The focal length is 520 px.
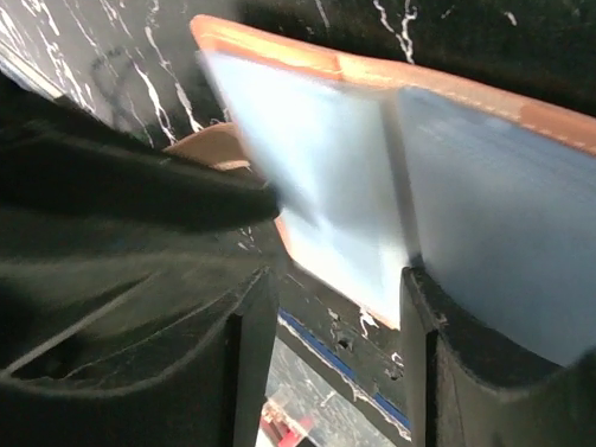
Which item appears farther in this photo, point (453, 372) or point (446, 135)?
point (446, 135)

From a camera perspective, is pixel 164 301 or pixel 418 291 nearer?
pixel 418 291

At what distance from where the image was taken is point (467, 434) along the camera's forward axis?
0.06m

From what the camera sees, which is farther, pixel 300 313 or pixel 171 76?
pixel 300 313

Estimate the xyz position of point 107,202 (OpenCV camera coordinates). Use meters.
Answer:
(-0.056, -0.006, 0.161)

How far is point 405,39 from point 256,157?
85 millimetres

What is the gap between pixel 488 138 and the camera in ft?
0.29

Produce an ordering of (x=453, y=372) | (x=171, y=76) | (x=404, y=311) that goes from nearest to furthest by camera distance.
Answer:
1. (x=453, y=372)
2. (x=404, y=311)
3. (x=171, y=76)

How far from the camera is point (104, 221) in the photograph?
139mm

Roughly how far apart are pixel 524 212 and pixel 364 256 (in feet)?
0.24

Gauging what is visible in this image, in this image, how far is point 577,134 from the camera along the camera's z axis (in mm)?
76

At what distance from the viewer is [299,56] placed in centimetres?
12.2

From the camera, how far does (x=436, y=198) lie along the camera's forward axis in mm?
110

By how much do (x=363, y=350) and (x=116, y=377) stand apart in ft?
0.64

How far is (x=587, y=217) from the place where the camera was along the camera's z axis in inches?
3.11

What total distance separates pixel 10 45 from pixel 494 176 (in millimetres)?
480

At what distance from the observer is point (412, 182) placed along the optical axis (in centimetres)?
11.5

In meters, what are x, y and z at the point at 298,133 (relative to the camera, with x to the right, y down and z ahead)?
(0.000, -0.025, 0.143)

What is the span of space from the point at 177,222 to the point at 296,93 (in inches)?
2.49

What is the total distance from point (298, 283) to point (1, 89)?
6.27 inches

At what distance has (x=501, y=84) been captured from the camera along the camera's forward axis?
87 millimetres

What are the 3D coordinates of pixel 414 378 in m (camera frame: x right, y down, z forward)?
(0.027, 0.035, 0.115)

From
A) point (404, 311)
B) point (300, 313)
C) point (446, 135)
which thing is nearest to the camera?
point (446, 135)
